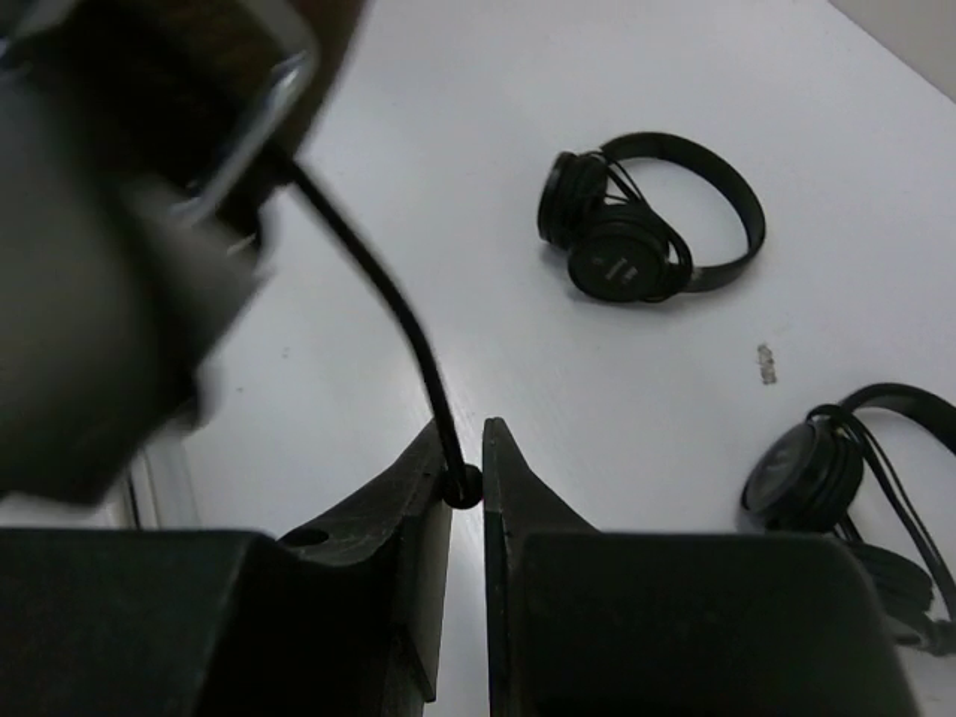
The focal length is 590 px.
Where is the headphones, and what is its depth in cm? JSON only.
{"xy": [619, 245], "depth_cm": 38.5}
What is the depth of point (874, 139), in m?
0.498
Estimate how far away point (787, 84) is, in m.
0.533
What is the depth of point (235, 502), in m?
0.370
